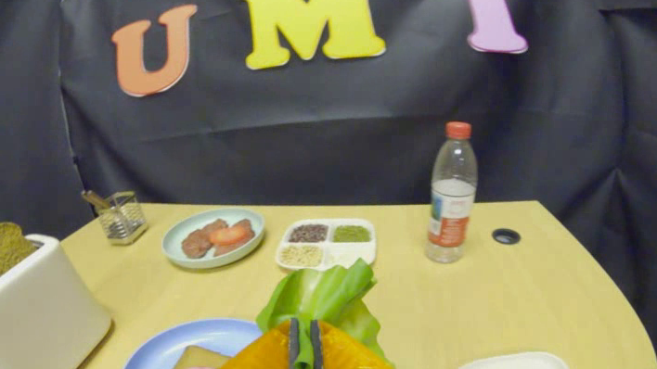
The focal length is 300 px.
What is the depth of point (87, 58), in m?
0.697
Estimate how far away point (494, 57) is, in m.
0.583
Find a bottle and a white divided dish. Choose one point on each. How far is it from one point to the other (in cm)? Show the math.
Bottle: at (452, 184), depth ≈ 37.1 cm
White divided dish: at (341, 253), depth ≈ 45.5 cm
Difference in the image plane ≈ 18.8 cm
Depth difference = 45.5 − 37.1 = 8.4 cm
Straight-line distance = √(difference in the image plane² + depth difference²) = √(18.8² + 8.4²) = 20.6 cm
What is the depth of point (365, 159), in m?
0.750
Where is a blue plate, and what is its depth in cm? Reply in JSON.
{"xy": [221, 337], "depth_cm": 28.5}
